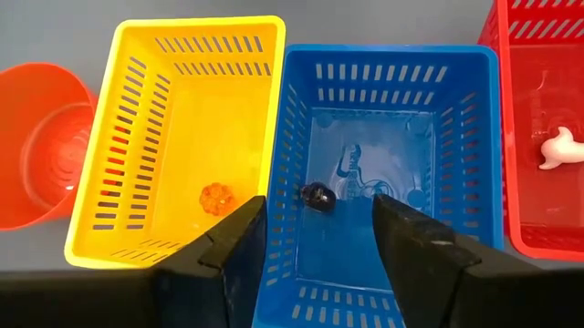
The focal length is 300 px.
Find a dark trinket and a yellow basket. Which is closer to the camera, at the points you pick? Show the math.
Dark trinket: at (318, 197), depth ≈ 19.0 cm
Yellow basket: at (182, 137), depth ≈ 23.1 cm
Compare the depths: 19.0 < 23.1
Closer: dark trinket
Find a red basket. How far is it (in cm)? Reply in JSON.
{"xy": [547, 210], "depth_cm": 17.9}
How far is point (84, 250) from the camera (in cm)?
17.1
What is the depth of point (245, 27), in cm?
17.9
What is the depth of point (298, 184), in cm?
19.8
